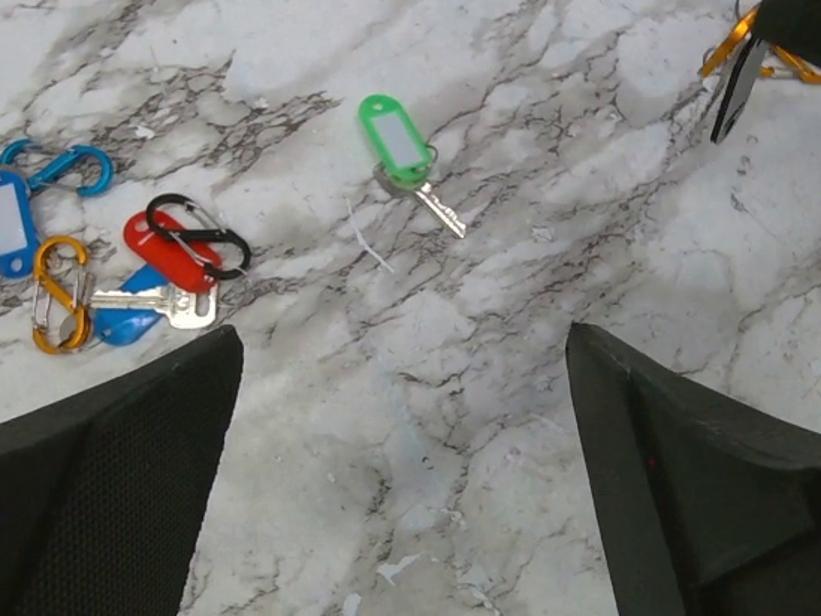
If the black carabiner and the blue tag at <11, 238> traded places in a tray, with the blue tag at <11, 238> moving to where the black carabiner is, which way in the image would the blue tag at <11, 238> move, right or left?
Right.
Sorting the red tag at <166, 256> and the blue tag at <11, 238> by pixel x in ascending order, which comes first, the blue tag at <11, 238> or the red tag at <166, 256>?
The blue tag.
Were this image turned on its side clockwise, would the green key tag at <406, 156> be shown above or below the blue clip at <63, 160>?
Below.
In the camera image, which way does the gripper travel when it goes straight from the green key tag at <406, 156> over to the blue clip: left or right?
Left.
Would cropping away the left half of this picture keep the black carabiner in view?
No.
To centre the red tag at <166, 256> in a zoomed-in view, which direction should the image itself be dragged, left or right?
Right.
